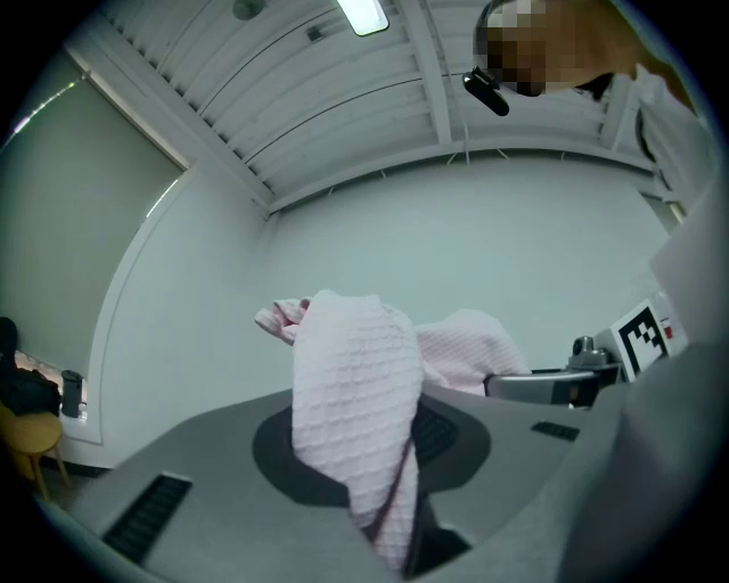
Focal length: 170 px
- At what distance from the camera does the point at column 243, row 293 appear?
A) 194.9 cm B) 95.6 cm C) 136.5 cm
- C)
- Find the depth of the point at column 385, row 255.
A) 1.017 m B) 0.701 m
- A)
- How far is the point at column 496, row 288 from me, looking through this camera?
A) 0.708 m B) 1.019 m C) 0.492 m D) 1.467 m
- A)
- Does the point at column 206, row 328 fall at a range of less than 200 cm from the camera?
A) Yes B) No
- A)
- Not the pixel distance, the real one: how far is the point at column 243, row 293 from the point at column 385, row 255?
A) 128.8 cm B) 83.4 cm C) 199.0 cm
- A)
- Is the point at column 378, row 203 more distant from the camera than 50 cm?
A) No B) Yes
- B)
